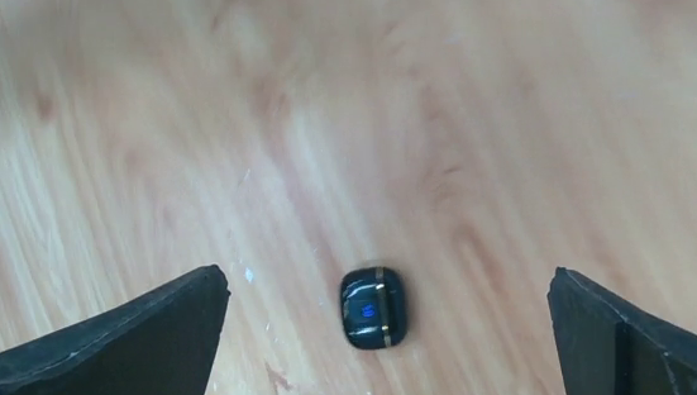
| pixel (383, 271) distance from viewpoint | 36.0 cm |
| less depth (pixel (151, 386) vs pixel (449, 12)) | Pixel (151, 386) |
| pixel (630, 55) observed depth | 36.7 cm |
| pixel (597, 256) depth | 35.4 cm |
